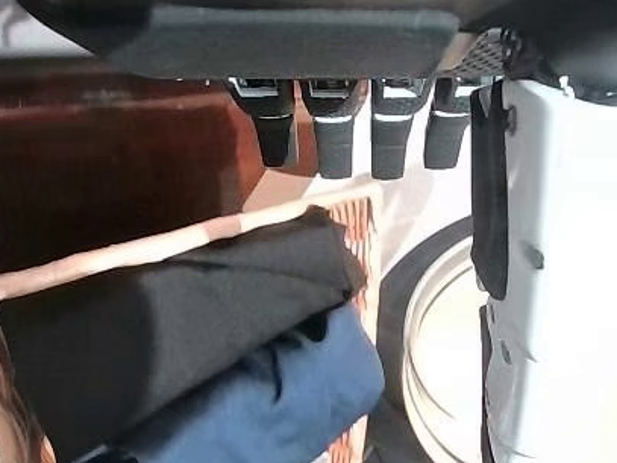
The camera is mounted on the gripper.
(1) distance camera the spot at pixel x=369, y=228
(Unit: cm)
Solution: Depth: 36.4 cm.
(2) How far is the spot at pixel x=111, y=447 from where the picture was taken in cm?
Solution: 29.2 cm or so.
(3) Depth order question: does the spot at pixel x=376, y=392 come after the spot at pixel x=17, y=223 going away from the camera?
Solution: Yes
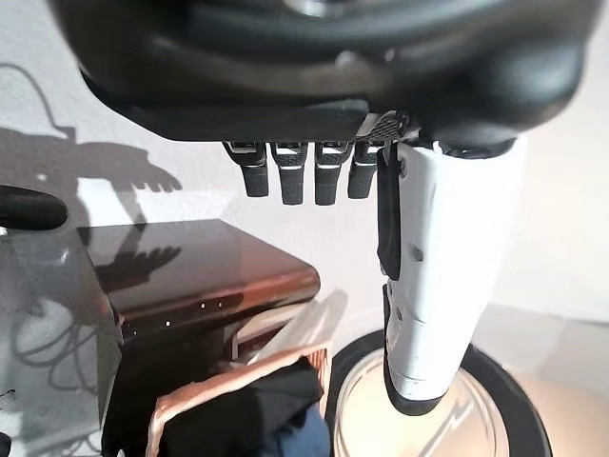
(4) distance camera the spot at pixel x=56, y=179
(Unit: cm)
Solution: Depth: 51.1 cm.
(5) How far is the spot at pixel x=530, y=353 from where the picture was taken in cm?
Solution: 119.6 cm or so.
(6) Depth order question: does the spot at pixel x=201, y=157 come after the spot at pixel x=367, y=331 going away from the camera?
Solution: No
